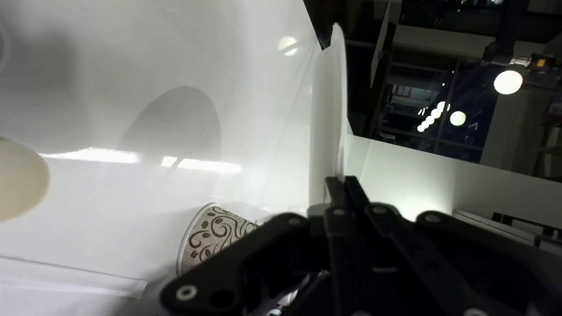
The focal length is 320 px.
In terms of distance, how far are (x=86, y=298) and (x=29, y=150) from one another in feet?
0.373

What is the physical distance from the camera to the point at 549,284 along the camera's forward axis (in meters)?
0.089

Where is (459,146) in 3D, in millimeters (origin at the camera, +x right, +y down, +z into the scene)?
(2646, -204, 4837)

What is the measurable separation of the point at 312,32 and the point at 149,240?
43.0 cm

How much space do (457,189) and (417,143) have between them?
143.62 inches

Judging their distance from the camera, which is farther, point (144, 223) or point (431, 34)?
point (431, 34)

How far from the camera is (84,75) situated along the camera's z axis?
0.172 meters

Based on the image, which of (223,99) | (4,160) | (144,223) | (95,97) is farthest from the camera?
(223,99)

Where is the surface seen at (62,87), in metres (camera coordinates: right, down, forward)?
(-0.111, -0.037, 0.162)

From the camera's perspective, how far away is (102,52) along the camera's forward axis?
179mm

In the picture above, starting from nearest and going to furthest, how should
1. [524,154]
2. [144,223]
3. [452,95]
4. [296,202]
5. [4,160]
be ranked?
[4,160] → [144,223] → [296,202] → [524,154] → [452,95]

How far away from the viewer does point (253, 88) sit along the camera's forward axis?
0.381 metres

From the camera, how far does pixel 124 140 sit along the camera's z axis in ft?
0.687

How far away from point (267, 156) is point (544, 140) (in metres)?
5.110

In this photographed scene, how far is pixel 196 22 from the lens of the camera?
24.8 centimetres

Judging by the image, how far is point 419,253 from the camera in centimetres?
9.5

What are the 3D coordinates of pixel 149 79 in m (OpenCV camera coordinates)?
(-0.090, -0.055, 0.217)

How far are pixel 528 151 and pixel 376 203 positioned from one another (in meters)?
5.417

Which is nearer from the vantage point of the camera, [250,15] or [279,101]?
[250,15]

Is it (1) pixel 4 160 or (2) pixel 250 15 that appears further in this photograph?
(2) pixel 250 15

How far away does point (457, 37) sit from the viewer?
4.939m

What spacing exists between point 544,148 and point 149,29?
5207mm

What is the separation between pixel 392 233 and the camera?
10.7cm
